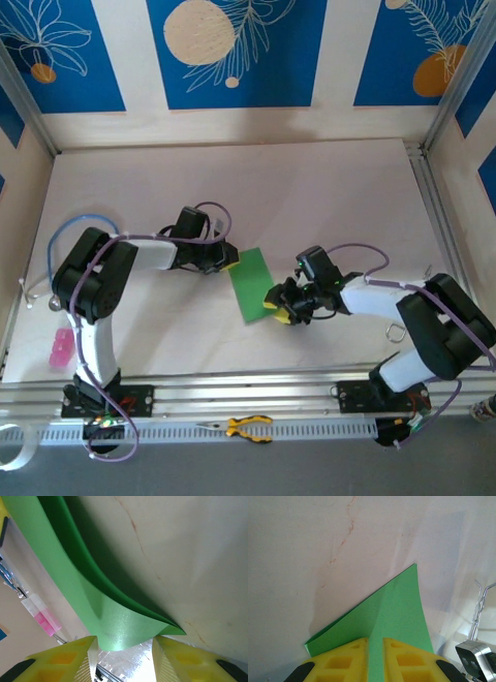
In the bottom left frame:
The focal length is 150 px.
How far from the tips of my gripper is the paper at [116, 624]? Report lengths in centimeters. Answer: Approximately 1.4 cm.
